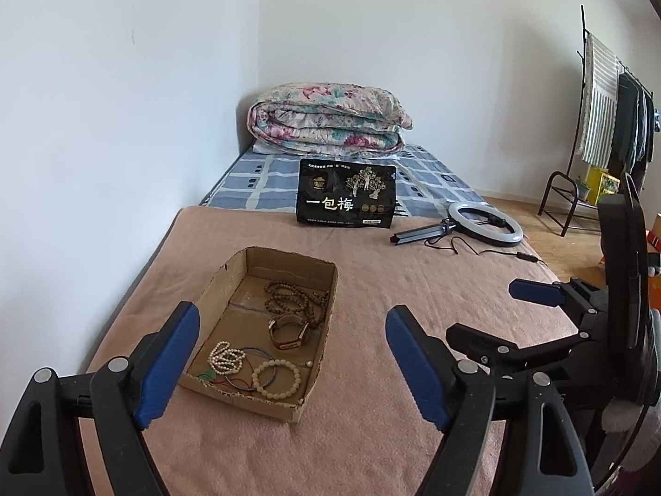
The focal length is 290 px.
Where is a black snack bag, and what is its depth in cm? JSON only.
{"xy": [341, 194], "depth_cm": 65.7}
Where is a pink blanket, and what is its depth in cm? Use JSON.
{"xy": [354, 461], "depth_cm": 23.6}
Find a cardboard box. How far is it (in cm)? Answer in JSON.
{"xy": [235, 316], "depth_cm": 42.7}
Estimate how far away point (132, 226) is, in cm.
49.2
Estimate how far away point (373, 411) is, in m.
0.29
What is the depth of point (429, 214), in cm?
78.2
